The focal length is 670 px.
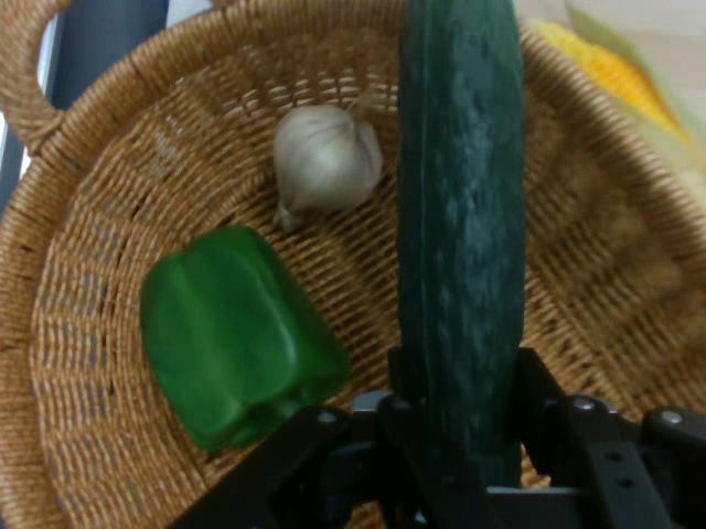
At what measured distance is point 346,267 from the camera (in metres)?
0.30

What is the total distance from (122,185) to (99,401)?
0.314 ft

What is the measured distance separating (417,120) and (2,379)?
8.03 inches

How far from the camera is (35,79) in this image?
261 mm

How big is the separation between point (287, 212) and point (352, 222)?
3.1 centimetres

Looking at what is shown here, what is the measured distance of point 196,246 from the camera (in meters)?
0.26

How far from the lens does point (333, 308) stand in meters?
0.30

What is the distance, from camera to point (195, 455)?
0.30 meters

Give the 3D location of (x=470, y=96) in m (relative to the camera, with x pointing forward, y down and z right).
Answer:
(0.154, -0.039, 0.027)

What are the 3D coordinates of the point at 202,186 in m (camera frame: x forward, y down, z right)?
(0.314, -0.036, -0.071)

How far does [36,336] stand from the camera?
0.28 meters

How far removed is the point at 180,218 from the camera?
1.033ft

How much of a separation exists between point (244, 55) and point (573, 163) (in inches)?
5.46

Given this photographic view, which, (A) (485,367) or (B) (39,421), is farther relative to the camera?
(B) (39,421)

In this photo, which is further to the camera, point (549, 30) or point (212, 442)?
point (549, 30)

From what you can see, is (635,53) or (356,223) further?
(356,223)

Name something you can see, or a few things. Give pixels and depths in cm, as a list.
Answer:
- green pepper [238,336]: 24.6 cm

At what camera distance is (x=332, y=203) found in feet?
0.92
